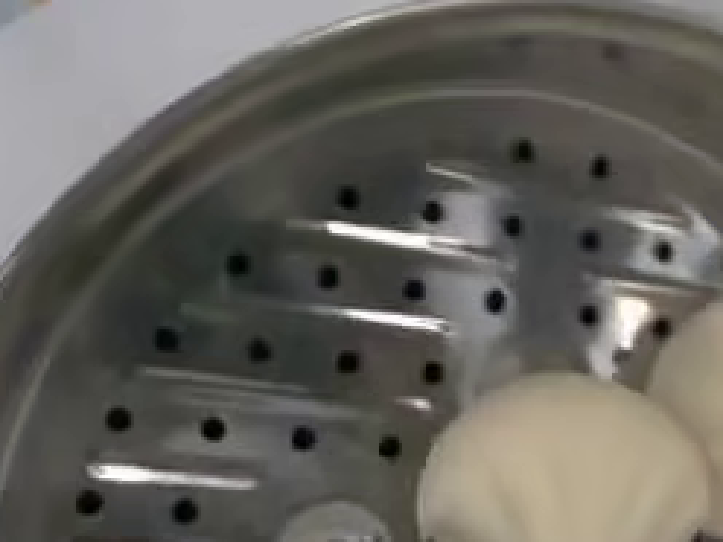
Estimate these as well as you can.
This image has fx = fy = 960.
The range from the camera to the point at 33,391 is 261 mm.
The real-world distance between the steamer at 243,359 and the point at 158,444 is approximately 32 mm.
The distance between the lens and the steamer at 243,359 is 273 mm.
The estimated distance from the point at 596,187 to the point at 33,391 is 167 mm.
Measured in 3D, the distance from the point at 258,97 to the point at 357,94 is 57 mm.
